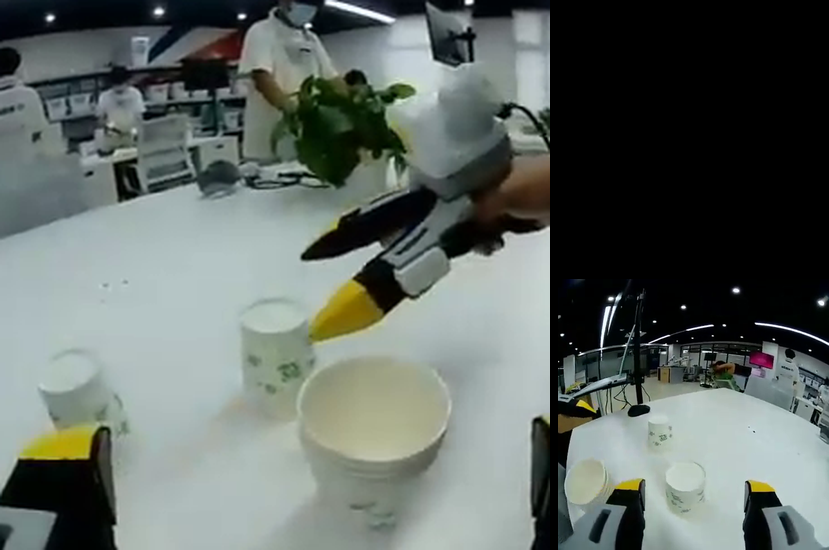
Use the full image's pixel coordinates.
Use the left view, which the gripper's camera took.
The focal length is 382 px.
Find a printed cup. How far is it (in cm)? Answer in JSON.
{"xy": [276, 354], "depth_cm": 27.0}
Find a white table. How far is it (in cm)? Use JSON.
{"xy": [165, 269], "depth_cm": 57.4}
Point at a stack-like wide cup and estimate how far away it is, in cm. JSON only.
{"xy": [374, 431], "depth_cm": 17.0}
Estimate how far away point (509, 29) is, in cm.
450.0
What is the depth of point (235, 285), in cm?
51.9
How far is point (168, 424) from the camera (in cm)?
27.8
